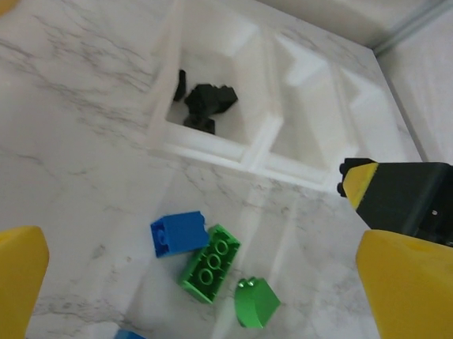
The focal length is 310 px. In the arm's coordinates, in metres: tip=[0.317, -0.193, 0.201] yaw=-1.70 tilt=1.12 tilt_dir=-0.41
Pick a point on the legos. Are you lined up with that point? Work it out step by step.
Legos: pixel (210, 264)
Where the gripper would land if lowered straight down: (80, 290)
Offset right in the picture ≈ 0.111 m
Offset up in the picture ≈ 0.030 m
Picture right, in the arm's axes = (cos(yaw), sin(yaw)) = (cos(-1.70), sin(-1.70)) = (-0.129, -0.992)
Picture up, in the arm's axes = (-sin(yaw), cos(yaw)) = (0.992, -0.129)
Move = offset right × picture right + offset up × picture up = 0.111 × (-0.129, -0.992) + 0.030 × (0.992, -0.129) = (0.015, -0.114) m
Target = tip + move = (0.317, -0.193) + (0.015, -0.114) = (0.332, -0.307) m
Length of the move = √(0.015² + (-0.114)²) = 0.115 m
Lined up (within 0.02 m)? 0.115 ≥ 0.02, so no
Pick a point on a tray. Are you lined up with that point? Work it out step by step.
Tray: pixel (263, 137)
Where the gripper would land if lowered straight down: (80, 290)
Offset right in the picture ≈ 0.145 m
Offset up in the picture ≈ 0.152 m
Picture right, in the arm's axes = (cos(yaw), sin(yaw)) = (cos(-1.70), sin(-1.70)) = (-0.129, -0.992)
Picture up, in the arm's axes = (-sin(yaw), cos(yaw)) = (0.992, -0.129)
Move = offset right × picture right + offset up × picture up = 0.145 × (-0.129, -0.992) + 0.152 × (0.992, -0.129) = (0.132, -0.163) m
Target = tip + move = (0.317, -0.193) + (0.132, -0.163) = (0.449, -0.356) m
Length of the move = √(0.132² + (-0.163)²) = 0.210 m
Lined up (within 0.02 m)? 0.210 ≥ 0.02, so no
